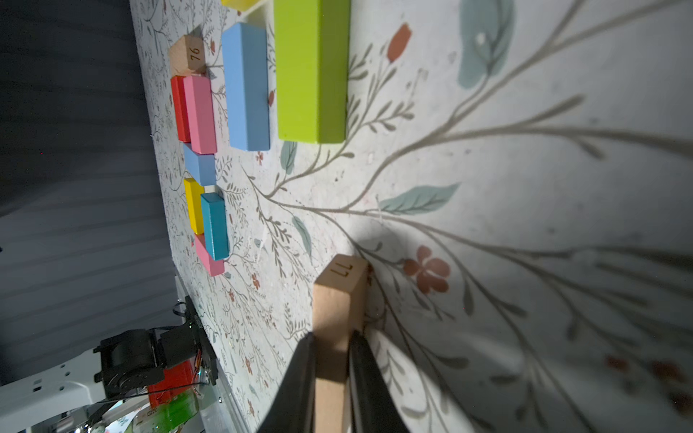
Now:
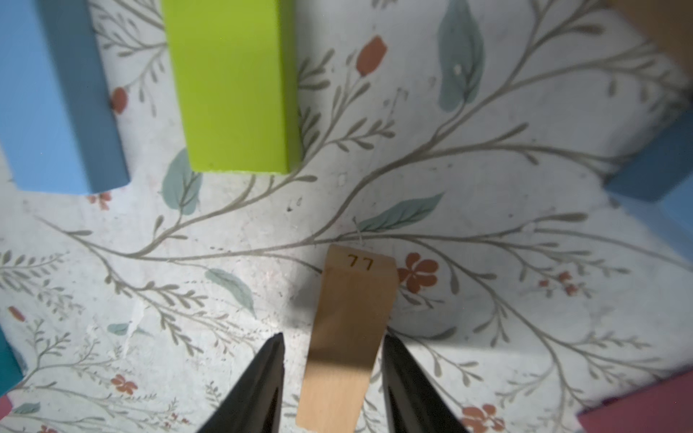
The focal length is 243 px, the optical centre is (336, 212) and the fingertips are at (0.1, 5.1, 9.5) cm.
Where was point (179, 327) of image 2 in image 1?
[278, 253]
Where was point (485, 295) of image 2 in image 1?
[509, 336]
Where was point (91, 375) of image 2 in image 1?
[246, 267]
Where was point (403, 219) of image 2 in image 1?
[417, 206]
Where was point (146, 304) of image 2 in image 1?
[268, 231]
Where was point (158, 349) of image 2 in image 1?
[269, 265]
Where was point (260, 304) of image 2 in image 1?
[315, 253]
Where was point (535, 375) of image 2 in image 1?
out of view
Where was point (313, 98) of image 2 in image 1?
[356, 87]
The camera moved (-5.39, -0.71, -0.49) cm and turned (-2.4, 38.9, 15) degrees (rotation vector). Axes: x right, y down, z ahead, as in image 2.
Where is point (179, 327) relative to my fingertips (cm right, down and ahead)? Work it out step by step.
Match in image 1: (278, 253)
Lens distortion: small
Without the rotation = (278, 253) rotated by (2.4, -38.9, -15) degrees = (51, 313)
Disparity in x = 51 - 179 = -128 px
Pixels from centre = 51 - 336 = -285 px
Depth = (focal length * move right - pixels from centre * move ahead) / disparity = (243 * (-5.39) - (-285) * (-0.49)) / (-128) = (-1309.77 - 139.65) / (-128) = -1449.42 / (-128) = 11.3 cm
Right of the camera ~ -7.3 cm
Down from the camera ~ 5.0 cm
Offset = (right, down, depth) - fingertips = (-7.3, 5.0, 11.3) - (0.1, 5.1, 9.5) = (-7.4, -0.1, 1.8) cm
Between the fingers? no
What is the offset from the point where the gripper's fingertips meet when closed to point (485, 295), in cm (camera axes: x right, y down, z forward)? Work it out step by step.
Match in image 1: (509, 336)
Lens distortion: small
Without the rotation = (509, 336) rotated by (2.4, -38.9, -15) degrees = (340, 280)
Disparity in x = 340 - 485 = -145 px
Pixels from centre = 340 - 336 = 4 px
Depth = (focal length * move right - pixels from centre * move ahead) / disparity = (243 * (-5.39) - 4 * (-0.49)) / (-145) = (-1309.77 - (-1.96)) / (-145) = -1307.81 / (-145) = 9.0 cm
Right of the camera ~ 5.6 cm
Down from the camera ~ 2.9 cm
Offset = (right, down, depth) - fingertips = (5.6, 2.9, 9.0) - (0.1, 5.1, 9.5) = (5.5, -2.2, -0.5) cm
Between the fingers? no
